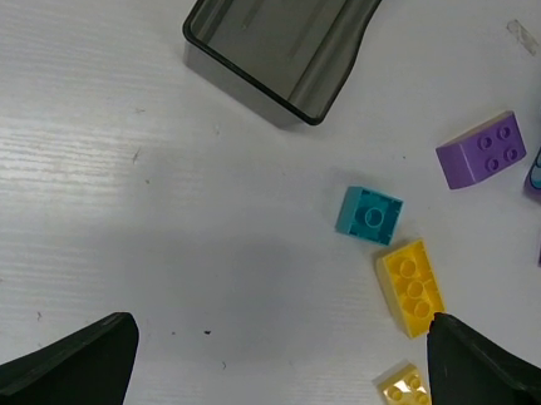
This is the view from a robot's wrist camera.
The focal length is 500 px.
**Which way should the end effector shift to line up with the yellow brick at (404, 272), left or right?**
right

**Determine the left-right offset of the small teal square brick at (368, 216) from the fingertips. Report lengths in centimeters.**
5.8 cm to the right

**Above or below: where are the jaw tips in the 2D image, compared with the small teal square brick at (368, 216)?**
below

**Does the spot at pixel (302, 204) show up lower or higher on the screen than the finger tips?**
higher

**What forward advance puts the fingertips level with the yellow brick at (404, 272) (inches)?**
5.0 in

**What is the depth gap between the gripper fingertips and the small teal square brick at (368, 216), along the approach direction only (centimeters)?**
14.8 cm

